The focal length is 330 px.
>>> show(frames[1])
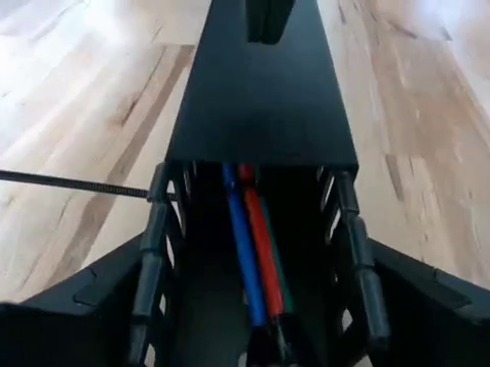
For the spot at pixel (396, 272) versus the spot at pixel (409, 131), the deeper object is the spot at pixel (409, 131).
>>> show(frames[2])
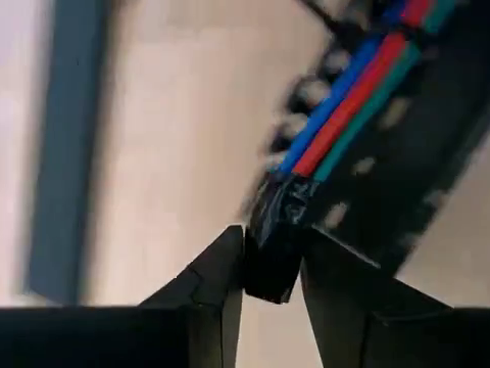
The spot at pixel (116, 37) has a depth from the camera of 7.7 inches.
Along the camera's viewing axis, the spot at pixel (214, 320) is 2.1 inches out.
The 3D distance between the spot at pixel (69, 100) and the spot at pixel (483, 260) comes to 9.2 inches.
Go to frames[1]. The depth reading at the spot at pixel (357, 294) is 3.1 inches.
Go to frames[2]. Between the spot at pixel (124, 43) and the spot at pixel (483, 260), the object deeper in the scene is the spot at pixel (124, 43).
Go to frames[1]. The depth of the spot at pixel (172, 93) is 8.0 inches.
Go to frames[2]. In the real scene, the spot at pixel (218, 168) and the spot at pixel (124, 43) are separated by 3.9 inches, point to point.
